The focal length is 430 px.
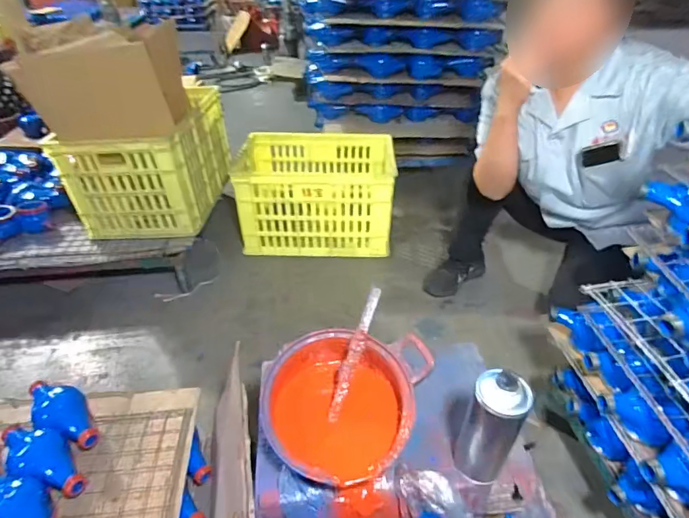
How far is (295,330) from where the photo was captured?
1219 millimetres

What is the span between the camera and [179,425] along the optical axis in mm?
851

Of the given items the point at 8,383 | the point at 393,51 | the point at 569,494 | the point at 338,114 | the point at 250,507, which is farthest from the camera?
the point at 338,114

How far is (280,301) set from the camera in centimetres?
129.5

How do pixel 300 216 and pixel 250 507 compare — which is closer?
pixel 250 507

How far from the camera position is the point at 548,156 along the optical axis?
3.278ft

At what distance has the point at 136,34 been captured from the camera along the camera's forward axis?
3.349 feet

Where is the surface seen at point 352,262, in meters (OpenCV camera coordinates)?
(0.026, 0.012, 1.456)

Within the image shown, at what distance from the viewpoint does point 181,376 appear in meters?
1.075

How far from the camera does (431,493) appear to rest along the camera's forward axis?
0.543m

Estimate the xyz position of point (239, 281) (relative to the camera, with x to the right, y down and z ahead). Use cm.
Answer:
(-33.6, 7.1, 137.1)

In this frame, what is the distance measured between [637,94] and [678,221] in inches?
14.16

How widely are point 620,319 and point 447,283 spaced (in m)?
0.681

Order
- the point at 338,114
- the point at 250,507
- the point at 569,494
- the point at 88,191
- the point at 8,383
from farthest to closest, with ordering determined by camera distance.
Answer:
the point at 338,114, the point at 88,191, the point at 8,383, the point at 569,494, the point at 250,507

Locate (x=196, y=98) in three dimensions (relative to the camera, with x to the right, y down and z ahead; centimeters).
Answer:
(-49.8, -54.3, 145.1)

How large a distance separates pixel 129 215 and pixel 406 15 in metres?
1.189

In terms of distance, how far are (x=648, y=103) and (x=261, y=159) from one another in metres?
1.181

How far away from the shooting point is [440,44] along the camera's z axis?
5.330 feet

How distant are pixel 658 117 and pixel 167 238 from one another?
1267 millimetres

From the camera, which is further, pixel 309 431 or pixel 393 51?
pixel 393 51

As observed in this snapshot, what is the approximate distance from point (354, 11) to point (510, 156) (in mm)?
988

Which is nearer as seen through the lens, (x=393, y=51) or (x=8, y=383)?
(x=8, y=383)

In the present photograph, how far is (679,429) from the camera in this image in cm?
61.4
